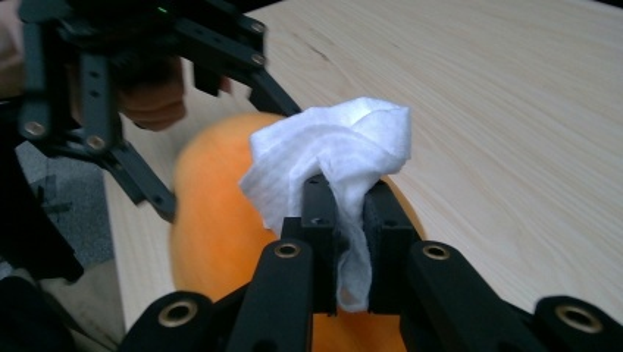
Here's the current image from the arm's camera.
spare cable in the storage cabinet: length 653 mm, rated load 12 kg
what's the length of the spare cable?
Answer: 653 mm
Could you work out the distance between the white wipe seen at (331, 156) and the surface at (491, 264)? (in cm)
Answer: Close to 16.6 cm.
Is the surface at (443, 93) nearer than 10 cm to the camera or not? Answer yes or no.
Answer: no
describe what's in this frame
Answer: A black gripper pinches a white cloth or tissue against a rounded orange object on a light wood-grain table, with a second black gripper at the left.
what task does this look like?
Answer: Wiping a rounded orange object
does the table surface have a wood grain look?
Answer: Yes, it has a light wood grain.
